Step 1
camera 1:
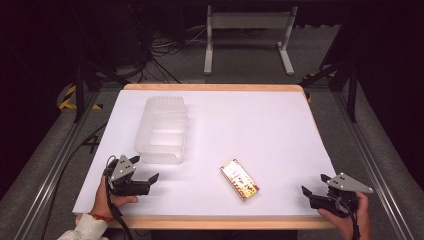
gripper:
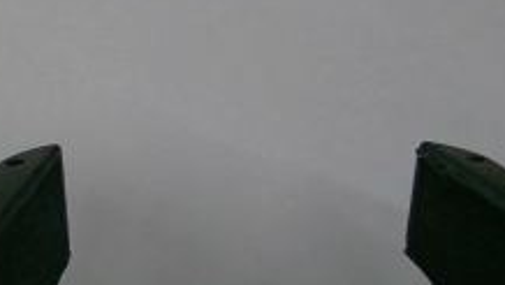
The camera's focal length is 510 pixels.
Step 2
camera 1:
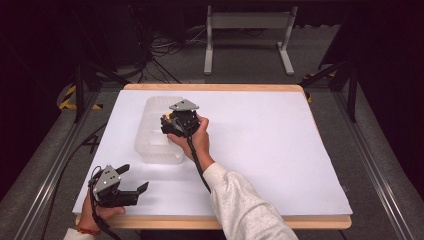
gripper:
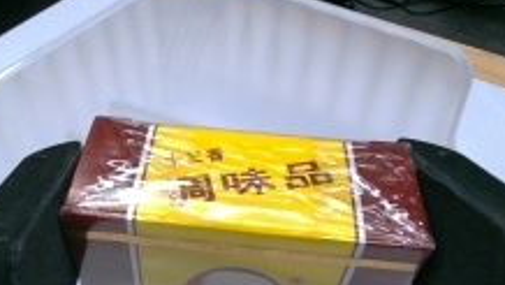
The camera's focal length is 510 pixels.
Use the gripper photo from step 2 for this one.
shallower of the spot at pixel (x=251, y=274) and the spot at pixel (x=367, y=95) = the spot at pixel (x=251, y=274)
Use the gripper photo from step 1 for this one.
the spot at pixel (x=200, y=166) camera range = 0.149 m
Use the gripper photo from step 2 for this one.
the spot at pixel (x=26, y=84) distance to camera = 0.174 m
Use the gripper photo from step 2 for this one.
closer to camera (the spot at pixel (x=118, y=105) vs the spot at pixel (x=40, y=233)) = the spot at pixel (x=40, y=233)
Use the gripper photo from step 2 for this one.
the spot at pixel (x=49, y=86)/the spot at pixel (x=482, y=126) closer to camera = the spot at pixel (x=49, y=86)
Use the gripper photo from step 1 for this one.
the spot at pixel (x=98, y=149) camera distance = 0.145 m
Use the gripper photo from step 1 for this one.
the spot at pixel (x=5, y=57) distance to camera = 0.157 m
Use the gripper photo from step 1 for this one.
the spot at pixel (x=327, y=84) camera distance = 0.178 m
